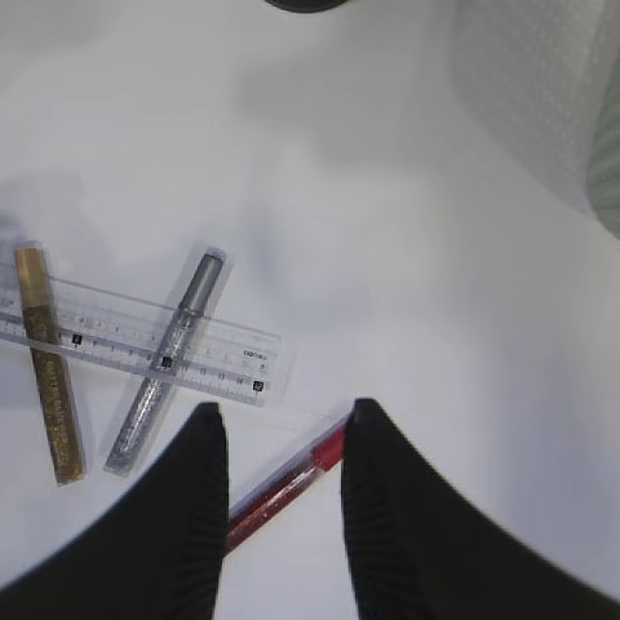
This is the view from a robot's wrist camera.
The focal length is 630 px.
Q: Is it a move to the right to line the TCP up with the silver glue pen located at column 151, row 394?
1) Yes 2) No
A: 2
Q: how far away is the ruler located at column 111, row 330 from the camera in this shot
1) 35 cm 2) 89 cm 3) 55 cm
A: 1
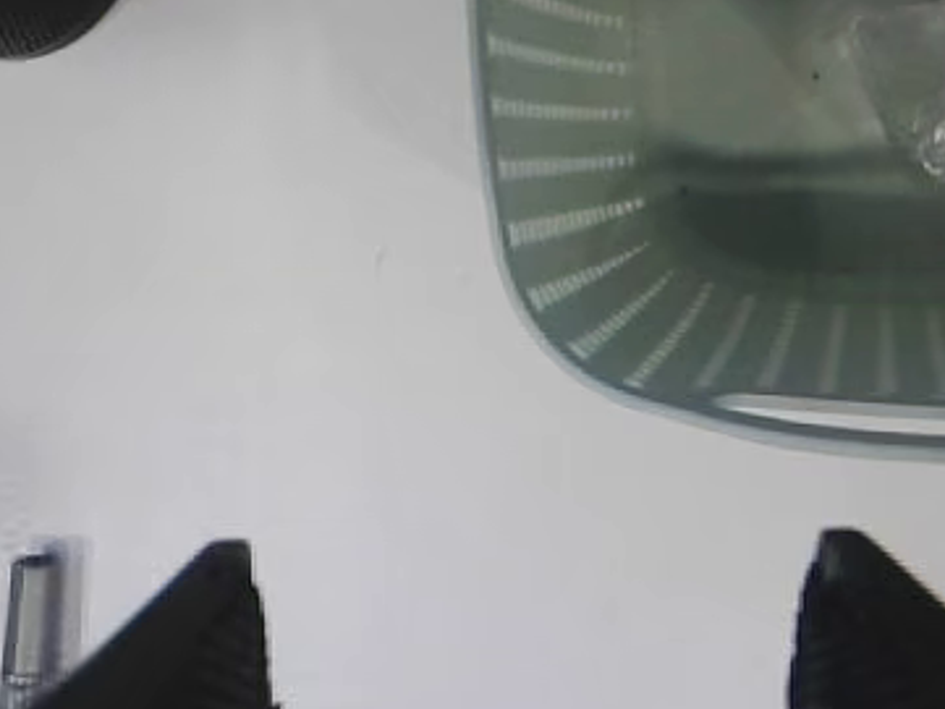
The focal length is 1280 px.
Q: Is it a move to the right to line the TCP up with the green basket located at column 810, row 291?
1) No 2) Yes
A: 2
Q: how far away is the green basket located at column 810, row 291 from the camera in this shot
1) 30 cm 2) 16 cm 3) 53 cm
A: 1
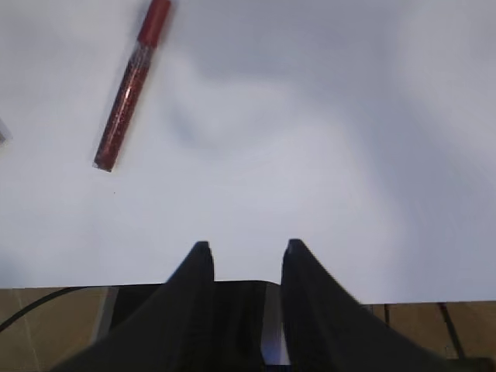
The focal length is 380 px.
Q: Is it a move to the right to line the TCP up with the red glitter glue tube located at column 138, row 65?
1) Yes 2) No
A: 2
Q: how far away is the red glitter glue tube located at column 138, row 65 from the camera in this shot
1) 15 cm 2) 26 cm
A: 2
